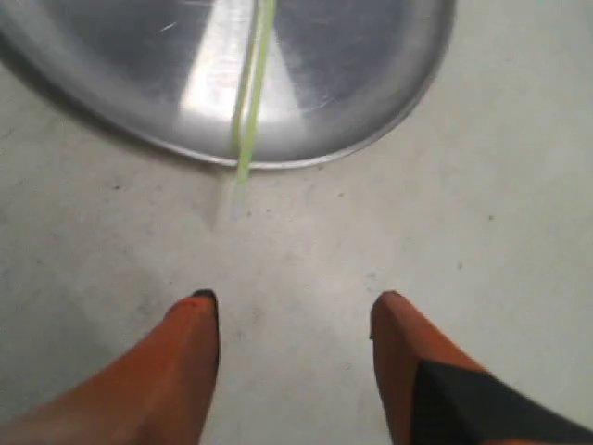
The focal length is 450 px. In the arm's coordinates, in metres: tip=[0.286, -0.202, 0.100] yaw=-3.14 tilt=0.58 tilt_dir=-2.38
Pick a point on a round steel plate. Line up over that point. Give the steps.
Round steel plate: at (153, 67)
Spot straight below the gripper: (202, 274)
Offset right in the picture ≈ -0.023 m
Offset up in the picture ≈ 0.095 m
Picture right, in the arm's axes = (cos(yaw), sin(yaw)) = (cos(-3.14), sin(-3.14)) = (-1.000, -0.002)
Picture up, in the arm's axes = (-sin(yaw), cos(yaw)) = (0.002, -1.000)
Move = offset right · picture right + offset up · picture up = -0.023 · (-1.000, -0.002) + 0.095 · (0.002, -1.000) = (0.023, -0.095) m
Goal = tip + move = (0.286, -0.202) + (0.023, -0.095) = (0.309, -0.297) m
Length of the move = √(0.023² + (-0.095)²) = 0.098 m
Lined up already (within 0.02 m)? 0.098 ≥ 0.02, so no
